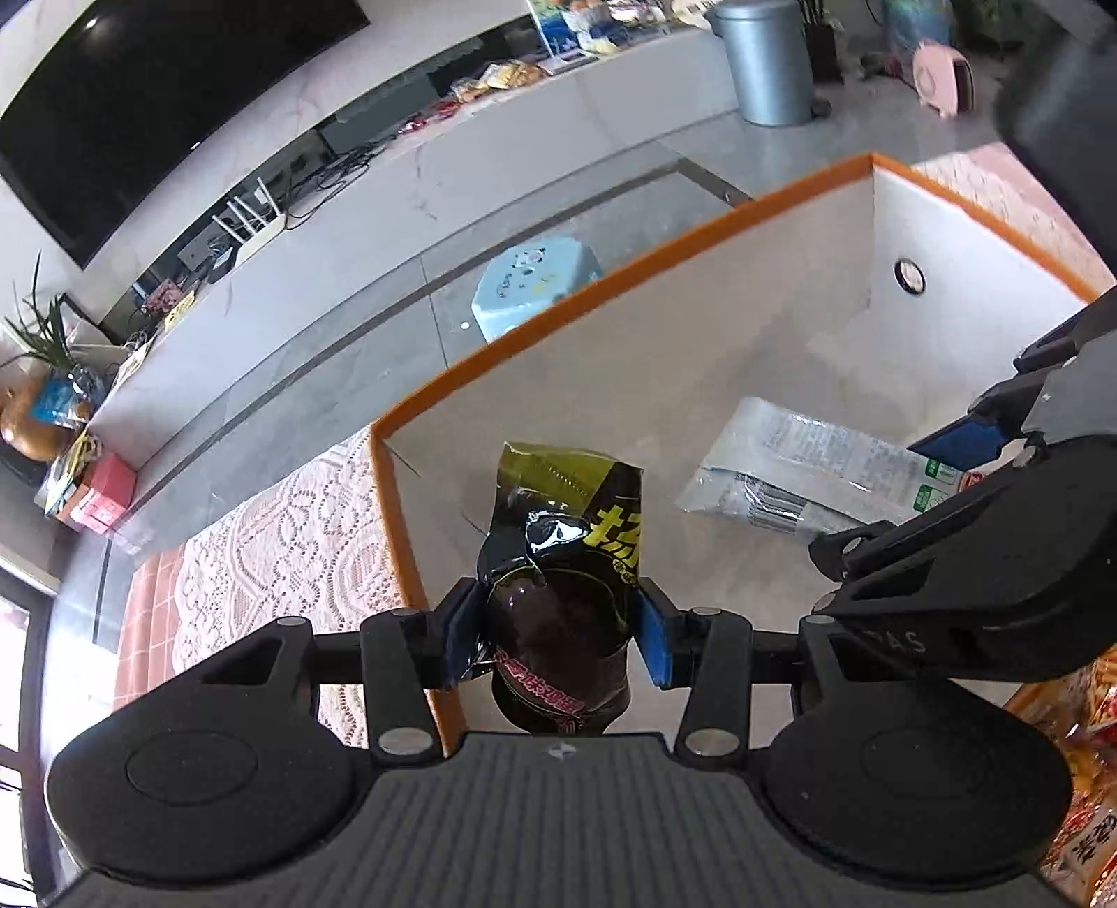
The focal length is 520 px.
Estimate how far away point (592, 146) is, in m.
1.30
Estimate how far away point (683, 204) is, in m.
1.09
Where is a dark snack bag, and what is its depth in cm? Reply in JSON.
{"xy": [563, 545], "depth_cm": 12.1}
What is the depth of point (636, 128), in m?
1.29
